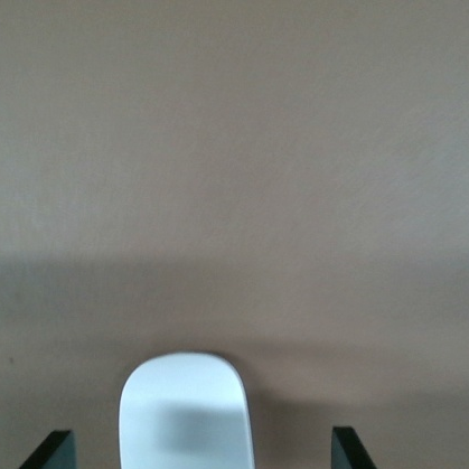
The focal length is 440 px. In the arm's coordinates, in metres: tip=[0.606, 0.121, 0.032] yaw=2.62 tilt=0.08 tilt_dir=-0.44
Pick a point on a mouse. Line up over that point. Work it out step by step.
Mouse: pixel (183, 422)
Spot straight below the gripper: (214, 407)
Offset right in the picture: about -0.014 m
Offset up in the picture: about -0.007 m
Picture right, in the arm's axes = (cos(yaw), sin(yaw)) = (cos(2.62), sin(2.62)) = (-0.867, 0.498)
Picture up, in the arm's axes = (-sin(yaw), cos(yaw)) = (-0.498, -0.867)
Move = offset right * picture right + offset up * picture up = -0.014 * (-0.867, 0.498) + (-0.007) * (-0.498, -0.867) = (0.016, -0.001) m
Target = tip + move = (0.606, 0.121) + (0.016, -0.001) = (0.622, 0.120) m
Distance to move = sqrt(0.016^2 + (-0.001)^2) = 0.016 m
Lined up to begin with (within 0.02 m)? 0.016 < 0.02, so yes
